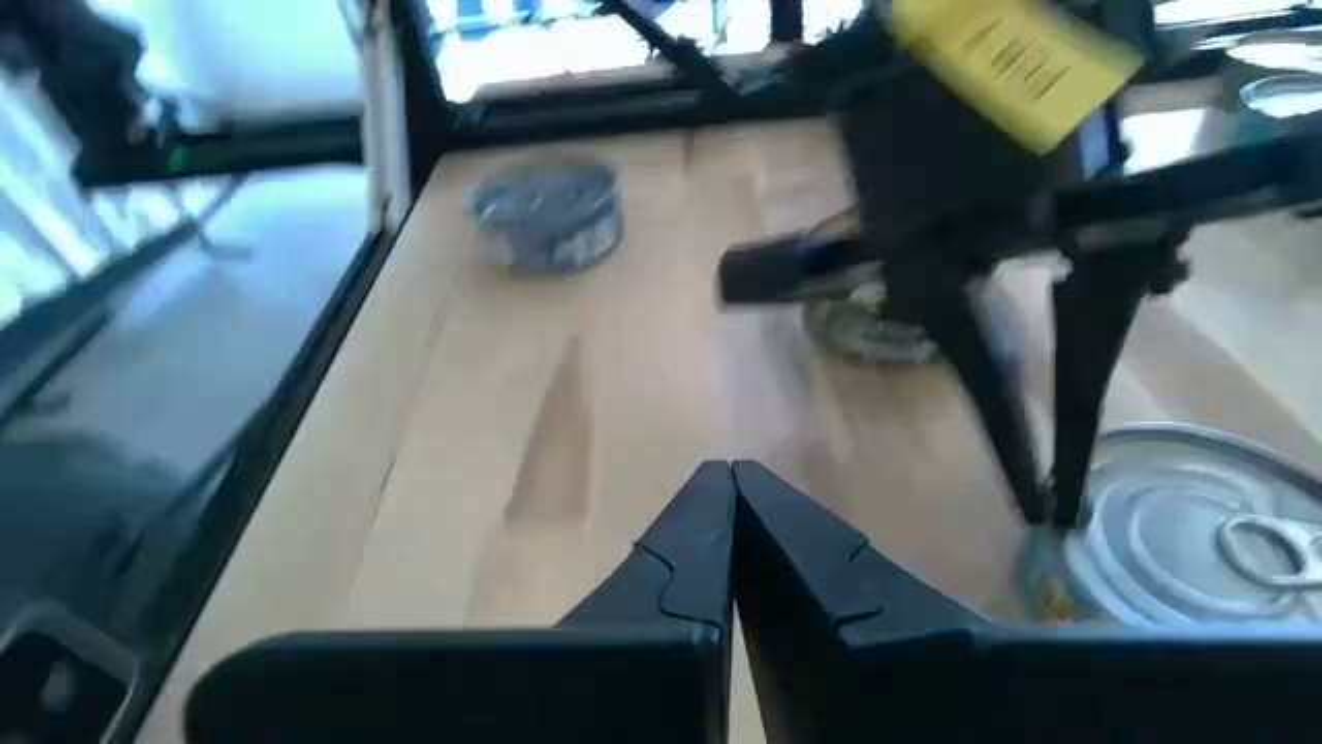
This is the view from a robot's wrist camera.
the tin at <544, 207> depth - 366 mm
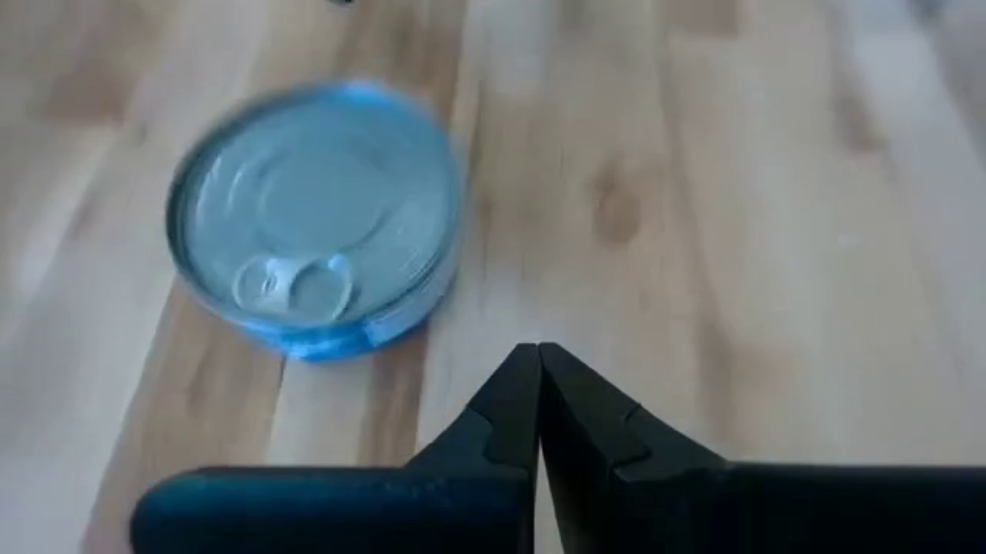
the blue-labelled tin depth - 148 mm
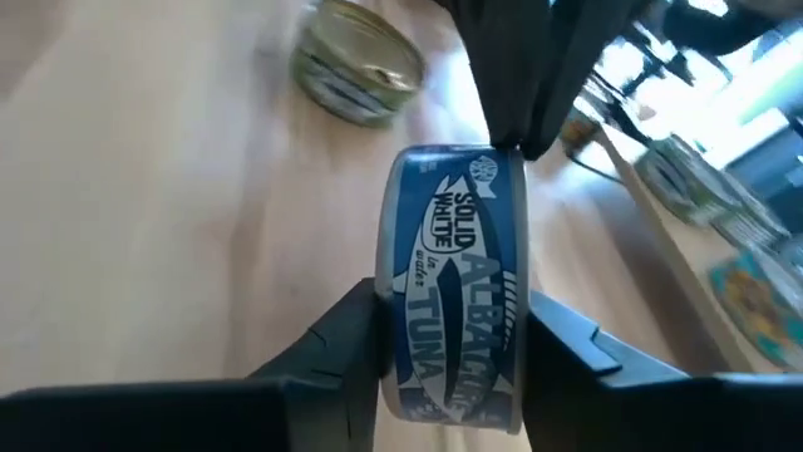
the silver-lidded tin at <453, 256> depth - 86 mm
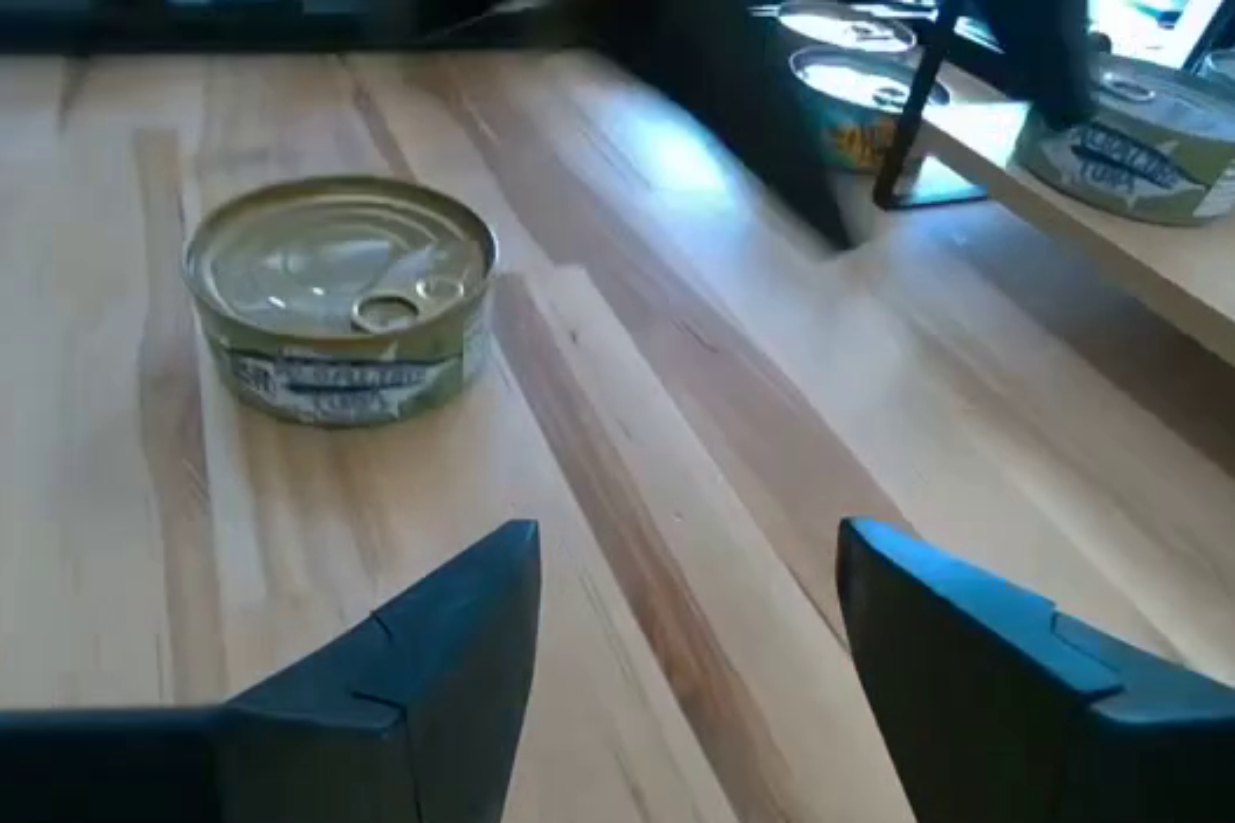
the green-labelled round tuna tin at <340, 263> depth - 220 mm
